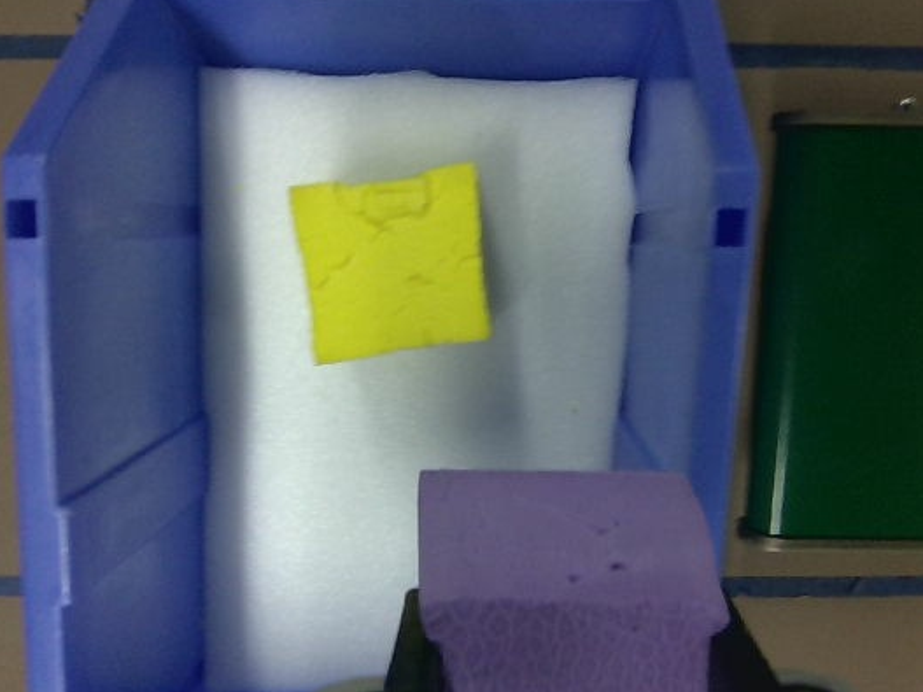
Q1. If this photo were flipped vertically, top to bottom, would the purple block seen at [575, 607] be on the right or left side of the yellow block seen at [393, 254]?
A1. Right.

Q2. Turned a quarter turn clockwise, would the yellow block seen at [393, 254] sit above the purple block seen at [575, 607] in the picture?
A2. Yes.

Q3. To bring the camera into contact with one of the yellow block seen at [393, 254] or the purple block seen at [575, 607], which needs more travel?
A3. The yellow block.

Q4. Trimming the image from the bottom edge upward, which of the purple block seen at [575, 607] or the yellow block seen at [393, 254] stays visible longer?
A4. The yellow block.

